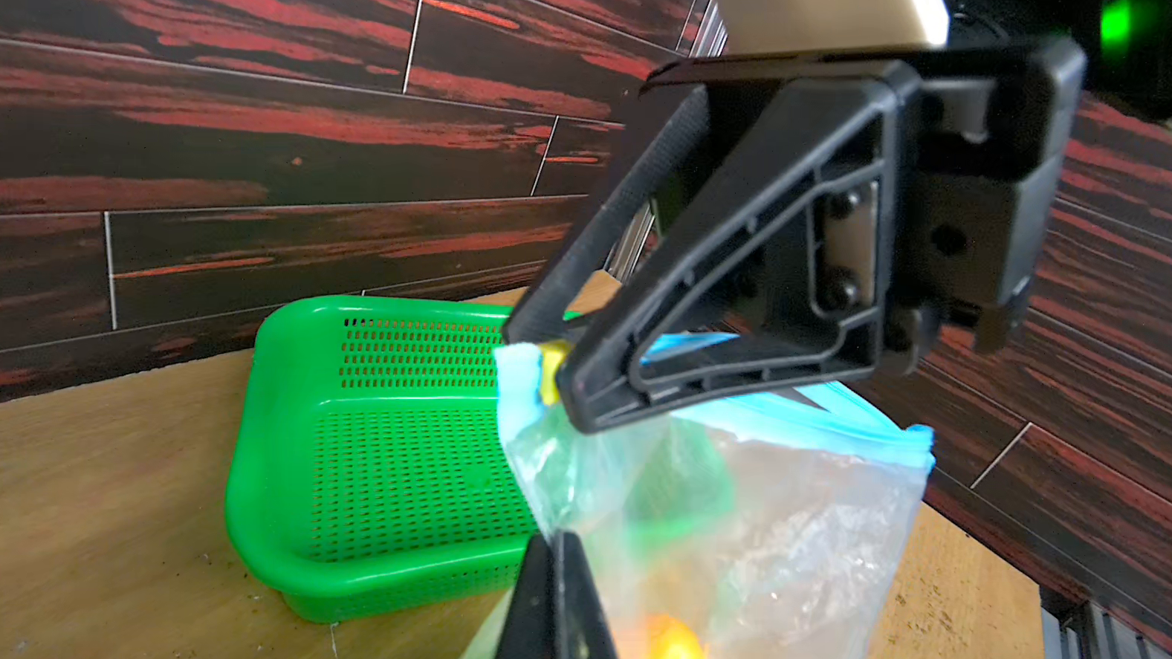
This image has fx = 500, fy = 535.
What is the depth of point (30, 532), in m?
0.322
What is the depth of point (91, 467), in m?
0.368
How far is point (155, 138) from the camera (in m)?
0.365
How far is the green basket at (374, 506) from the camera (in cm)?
37.2
